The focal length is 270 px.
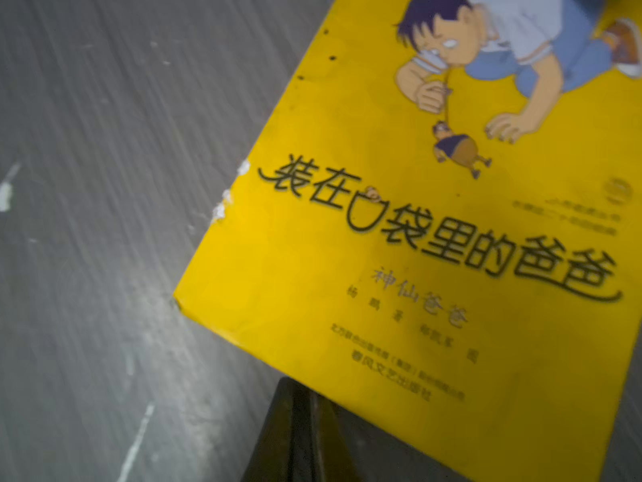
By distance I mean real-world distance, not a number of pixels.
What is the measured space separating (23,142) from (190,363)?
0.107 m

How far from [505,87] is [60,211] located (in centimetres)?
17.2

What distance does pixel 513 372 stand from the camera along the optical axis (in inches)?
3.22

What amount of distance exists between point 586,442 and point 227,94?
163mm

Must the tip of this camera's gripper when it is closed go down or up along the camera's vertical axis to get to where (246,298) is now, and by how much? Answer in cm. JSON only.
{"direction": "up", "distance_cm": 3.4}

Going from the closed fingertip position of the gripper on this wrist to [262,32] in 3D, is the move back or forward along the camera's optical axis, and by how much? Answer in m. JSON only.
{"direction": "forward", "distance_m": 0.027}

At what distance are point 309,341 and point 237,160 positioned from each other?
7.2 cm

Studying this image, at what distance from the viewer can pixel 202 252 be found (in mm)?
94

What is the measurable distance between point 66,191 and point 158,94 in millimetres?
51

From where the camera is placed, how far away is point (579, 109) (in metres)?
0.099

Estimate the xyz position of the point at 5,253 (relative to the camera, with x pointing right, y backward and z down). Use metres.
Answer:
(-0.118, -0.095, 0.004)

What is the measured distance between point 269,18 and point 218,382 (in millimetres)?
144

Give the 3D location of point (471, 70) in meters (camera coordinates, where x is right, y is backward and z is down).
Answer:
(0.056, -0.104, -0.059)

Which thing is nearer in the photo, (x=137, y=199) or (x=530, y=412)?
(x=530, y=412)

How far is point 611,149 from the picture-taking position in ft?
0.316

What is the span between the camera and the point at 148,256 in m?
0.099

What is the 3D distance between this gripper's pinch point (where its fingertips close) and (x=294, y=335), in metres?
0.026

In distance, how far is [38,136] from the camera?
104mm

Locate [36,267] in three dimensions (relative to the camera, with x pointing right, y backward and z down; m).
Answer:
(-0.106, -0.095, 0.009)

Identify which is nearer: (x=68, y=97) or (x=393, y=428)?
(x=393, y=428)

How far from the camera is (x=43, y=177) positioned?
101 mm

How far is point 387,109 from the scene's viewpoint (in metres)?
0.102

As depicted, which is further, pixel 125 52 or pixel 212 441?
pixel 125 52

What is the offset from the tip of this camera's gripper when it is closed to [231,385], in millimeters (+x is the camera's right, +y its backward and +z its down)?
(-26, 0, -4)

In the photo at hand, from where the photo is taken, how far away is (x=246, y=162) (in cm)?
10.2
